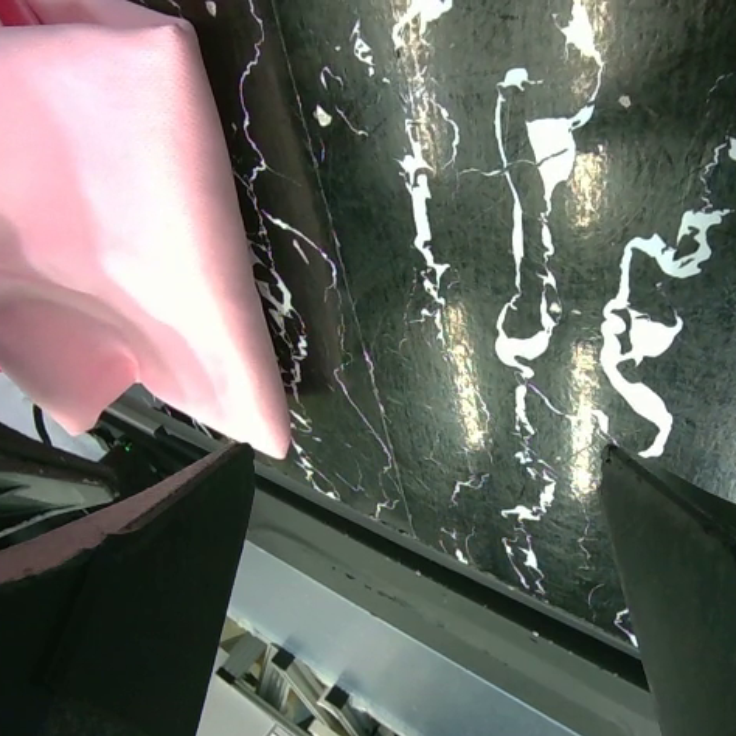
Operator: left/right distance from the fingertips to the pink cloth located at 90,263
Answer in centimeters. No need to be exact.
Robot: 15 cm left
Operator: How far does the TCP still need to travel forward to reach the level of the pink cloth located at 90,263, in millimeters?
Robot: 131 mm
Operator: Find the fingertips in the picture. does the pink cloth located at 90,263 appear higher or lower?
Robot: higher
